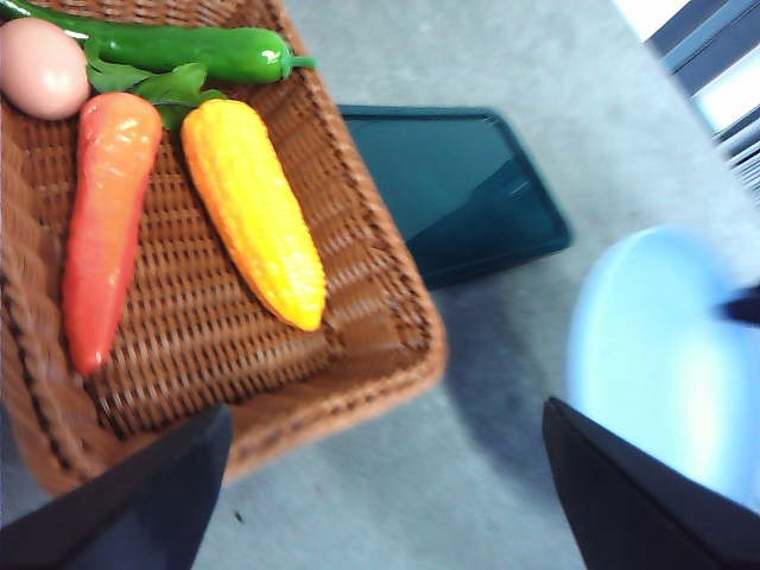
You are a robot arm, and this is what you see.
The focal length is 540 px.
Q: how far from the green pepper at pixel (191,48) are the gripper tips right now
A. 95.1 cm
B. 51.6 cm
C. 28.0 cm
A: C
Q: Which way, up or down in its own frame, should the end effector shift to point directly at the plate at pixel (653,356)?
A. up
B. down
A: B
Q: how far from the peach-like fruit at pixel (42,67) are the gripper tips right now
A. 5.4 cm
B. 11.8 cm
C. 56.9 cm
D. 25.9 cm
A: D
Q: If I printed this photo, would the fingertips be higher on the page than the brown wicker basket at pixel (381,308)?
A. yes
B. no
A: B
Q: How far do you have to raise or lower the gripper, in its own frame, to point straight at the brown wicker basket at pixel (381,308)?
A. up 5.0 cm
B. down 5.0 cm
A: B
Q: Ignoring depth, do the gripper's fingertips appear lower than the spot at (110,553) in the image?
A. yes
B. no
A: B
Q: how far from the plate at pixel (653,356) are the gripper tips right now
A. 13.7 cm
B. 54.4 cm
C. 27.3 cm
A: C
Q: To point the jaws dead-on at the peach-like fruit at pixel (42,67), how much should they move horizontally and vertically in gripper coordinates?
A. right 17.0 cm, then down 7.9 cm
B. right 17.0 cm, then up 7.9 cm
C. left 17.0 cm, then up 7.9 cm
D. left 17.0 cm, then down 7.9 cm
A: C
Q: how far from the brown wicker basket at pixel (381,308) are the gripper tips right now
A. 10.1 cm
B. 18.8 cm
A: B
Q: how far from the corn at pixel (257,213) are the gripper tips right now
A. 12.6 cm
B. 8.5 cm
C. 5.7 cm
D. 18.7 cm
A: D
